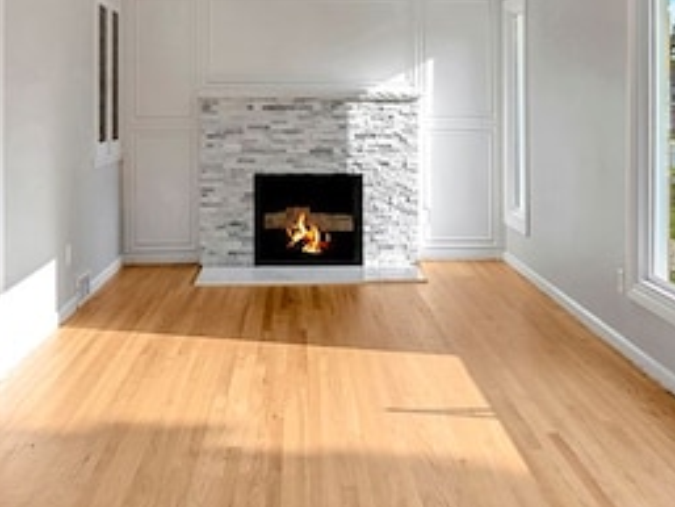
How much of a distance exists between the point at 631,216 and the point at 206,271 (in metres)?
3.61

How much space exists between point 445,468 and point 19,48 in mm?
2970

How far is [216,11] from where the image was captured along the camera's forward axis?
7.14 m

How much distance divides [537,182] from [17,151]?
3.63 metres

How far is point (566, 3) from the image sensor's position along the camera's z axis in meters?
5.47

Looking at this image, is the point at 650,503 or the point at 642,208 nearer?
the point at 650,503

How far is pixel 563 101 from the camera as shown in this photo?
560cm

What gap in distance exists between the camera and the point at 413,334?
5234 mm

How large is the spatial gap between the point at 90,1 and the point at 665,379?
4.36 m

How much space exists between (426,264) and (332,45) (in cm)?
200

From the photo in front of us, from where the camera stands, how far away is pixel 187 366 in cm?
462

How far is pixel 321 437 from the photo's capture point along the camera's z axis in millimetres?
3631

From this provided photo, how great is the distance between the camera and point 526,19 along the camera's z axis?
6423 millimetres

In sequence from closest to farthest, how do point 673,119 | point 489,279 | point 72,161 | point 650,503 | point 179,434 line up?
1. point 650,503
2. point 179,434
3. point 673,119
4. point 72,161
5. point 489,279

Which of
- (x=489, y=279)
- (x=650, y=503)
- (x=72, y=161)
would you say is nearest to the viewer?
(x=650, y=503)

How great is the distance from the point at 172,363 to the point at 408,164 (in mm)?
3292

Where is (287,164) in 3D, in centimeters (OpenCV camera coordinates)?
(-42, -76, 728)

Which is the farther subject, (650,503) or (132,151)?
(132,151)

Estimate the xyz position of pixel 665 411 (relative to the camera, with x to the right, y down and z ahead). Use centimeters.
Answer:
(141, 66, 393)

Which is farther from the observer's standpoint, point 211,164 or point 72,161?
point 211,164

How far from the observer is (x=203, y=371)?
14.8 feet

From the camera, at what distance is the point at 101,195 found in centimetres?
651

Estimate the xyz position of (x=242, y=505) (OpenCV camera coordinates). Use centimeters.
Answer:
(-31, 82, 303)
